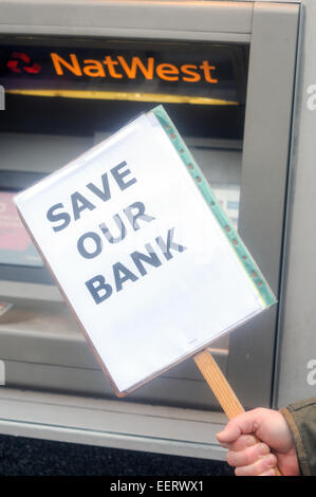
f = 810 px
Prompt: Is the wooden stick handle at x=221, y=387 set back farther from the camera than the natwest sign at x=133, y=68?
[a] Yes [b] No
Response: b

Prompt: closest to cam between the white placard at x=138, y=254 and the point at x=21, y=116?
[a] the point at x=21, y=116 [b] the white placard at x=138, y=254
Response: b

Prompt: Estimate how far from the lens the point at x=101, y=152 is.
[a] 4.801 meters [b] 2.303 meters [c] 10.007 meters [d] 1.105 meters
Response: d

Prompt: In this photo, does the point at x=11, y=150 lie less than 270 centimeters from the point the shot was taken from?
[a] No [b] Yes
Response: b

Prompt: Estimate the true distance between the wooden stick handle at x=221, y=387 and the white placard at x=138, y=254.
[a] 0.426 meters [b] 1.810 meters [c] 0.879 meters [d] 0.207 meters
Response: d

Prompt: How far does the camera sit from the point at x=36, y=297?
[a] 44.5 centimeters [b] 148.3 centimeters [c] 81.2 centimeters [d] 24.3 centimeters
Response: b

